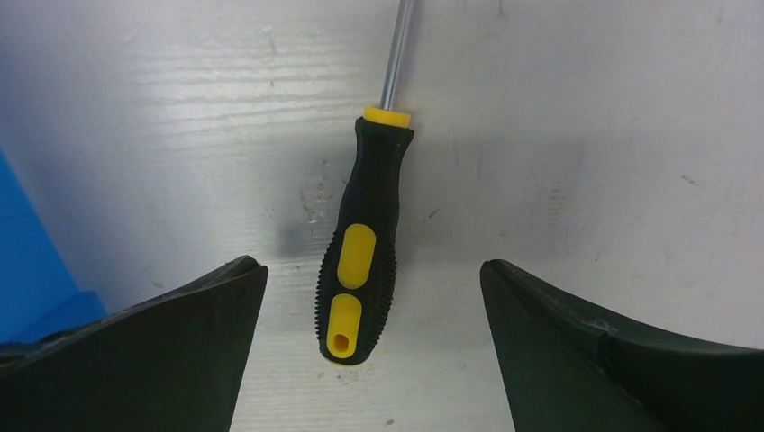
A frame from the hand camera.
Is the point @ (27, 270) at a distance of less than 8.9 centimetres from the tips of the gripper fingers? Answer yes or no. no
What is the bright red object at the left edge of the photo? The object at the left edge is blue, not red.
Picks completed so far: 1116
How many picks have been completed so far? 1116 picks
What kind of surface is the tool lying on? A scuffed, pale flat surface
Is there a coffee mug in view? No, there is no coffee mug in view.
